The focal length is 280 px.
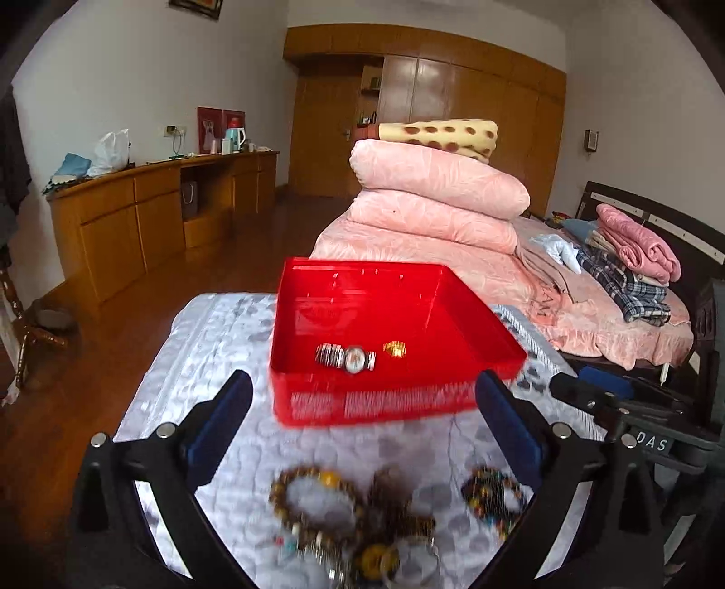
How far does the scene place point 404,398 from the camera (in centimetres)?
22.6

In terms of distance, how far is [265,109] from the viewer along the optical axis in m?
2.706

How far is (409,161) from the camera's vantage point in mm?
838

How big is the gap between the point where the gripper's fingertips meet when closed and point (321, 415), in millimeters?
116

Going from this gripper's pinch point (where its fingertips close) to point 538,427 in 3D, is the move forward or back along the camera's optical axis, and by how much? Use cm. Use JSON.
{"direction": "back", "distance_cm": 6.4}

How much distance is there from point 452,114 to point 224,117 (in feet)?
8.283

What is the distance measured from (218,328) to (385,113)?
11.004ft

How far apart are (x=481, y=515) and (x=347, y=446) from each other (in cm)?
13.3

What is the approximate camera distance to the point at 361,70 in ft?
9.580

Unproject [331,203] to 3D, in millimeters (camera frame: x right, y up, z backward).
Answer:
(-417, 1210, -3408)

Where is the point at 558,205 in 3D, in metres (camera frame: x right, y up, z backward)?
(2.315, 1.102, -2.619)

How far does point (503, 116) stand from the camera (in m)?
2.531

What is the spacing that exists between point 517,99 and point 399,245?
3230 mm

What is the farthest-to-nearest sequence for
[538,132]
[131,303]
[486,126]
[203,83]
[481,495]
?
1. [538,132]
2. [203,83]
3. [131,303]
4. [486,126]
5. [481,495]

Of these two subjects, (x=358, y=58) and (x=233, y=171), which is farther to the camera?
(x=358, y=58)

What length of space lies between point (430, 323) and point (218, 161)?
196.7 cm

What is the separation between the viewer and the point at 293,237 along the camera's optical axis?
2123mm

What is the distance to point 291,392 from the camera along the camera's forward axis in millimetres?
201

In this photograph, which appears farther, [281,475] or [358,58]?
[358,58]

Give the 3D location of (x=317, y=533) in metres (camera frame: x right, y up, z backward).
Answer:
(-0.031, -0.157, -0.134)

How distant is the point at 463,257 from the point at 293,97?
3.965 meters

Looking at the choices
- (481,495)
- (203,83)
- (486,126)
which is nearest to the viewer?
(481,495)

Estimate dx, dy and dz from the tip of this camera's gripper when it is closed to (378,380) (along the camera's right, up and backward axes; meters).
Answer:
(0.011, -0.029, -0.077)

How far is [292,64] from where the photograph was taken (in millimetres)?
2833

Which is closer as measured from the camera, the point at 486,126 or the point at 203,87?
the point at 486,126

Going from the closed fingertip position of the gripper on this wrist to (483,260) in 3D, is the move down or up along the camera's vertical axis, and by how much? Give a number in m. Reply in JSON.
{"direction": "up", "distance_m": 0.158}

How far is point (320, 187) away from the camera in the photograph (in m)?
3.825
